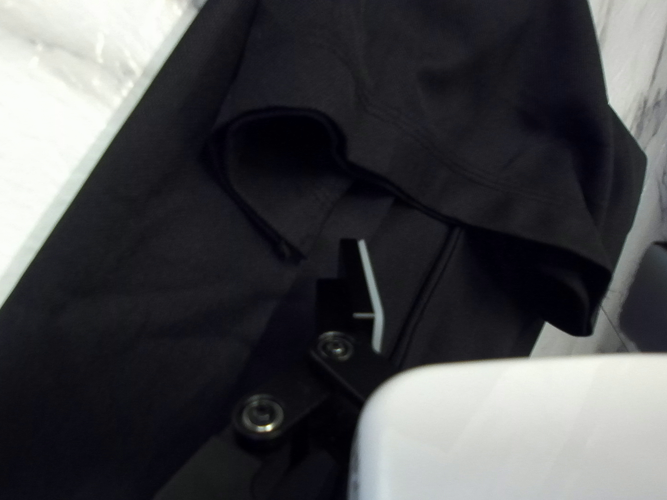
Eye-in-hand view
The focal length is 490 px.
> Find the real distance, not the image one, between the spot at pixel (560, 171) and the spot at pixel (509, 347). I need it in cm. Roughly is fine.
The distance separating the spot at pixel (560, 171) and the spot at pixel (509, 347) is roughly 9 cm.
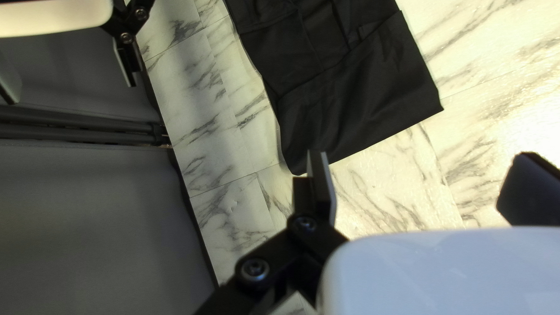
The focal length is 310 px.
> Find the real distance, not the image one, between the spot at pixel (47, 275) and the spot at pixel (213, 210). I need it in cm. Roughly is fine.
The distance separating the spot at pixel (47, 275) and the spot at pixel (213, 210) is roughly 30 cm.
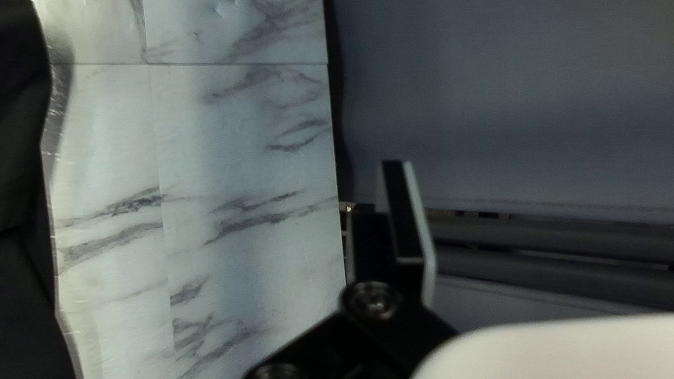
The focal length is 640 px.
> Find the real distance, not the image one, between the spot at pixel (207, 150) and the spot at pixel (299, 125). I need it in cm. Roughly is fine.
The distance separating the spot at pixel (207, 150) and the spot at pixel (299, 125) is roughly 8 cm.
